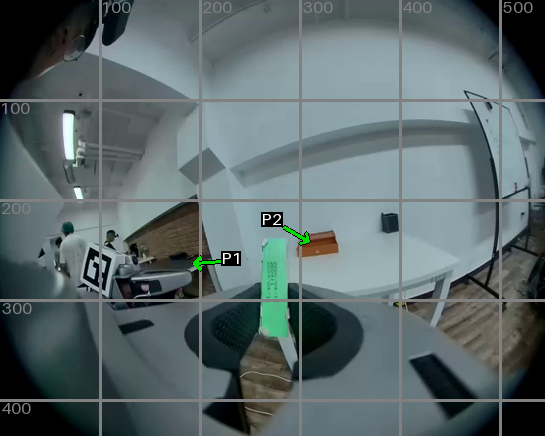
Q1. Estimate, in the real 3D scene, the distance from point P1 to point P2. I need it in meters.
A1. 1.41 meters or so.

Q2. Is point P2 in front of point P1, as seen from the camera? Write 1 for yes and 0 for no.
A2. 1

